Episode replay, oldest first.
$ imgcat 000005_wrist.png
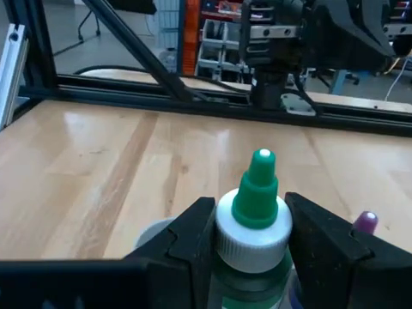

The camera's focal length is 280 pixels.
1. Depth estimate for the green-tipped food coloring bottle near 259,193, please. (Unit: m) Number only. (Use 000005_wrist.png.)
0.084
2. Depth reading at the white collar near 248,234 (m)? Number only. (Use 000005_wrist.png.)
0.086
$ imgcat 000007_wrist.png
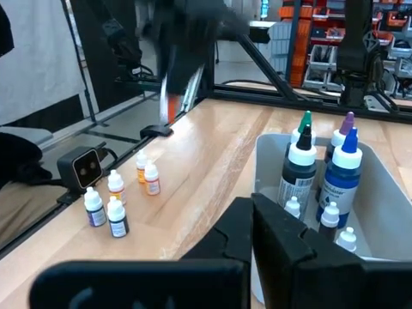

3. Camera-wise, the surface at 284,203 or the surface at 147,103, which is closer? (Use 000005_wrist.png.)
surface at 284,203
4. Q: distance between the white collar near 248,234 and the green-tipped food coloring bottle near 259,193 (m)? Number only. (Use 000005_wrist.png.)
0.014
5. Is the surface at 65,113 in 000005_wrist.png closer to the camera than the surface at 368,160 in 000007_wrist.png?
no
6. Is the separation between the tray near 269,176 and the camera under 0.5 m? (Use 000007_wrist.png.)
yes
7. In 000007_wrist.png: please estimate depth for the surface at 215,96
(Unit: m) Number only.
0.718
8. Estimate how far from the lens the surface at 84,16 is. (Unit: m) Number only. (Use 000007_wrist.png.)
2.452
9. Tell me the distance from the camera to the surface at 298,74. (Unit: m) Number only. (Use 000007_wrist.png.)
2.391
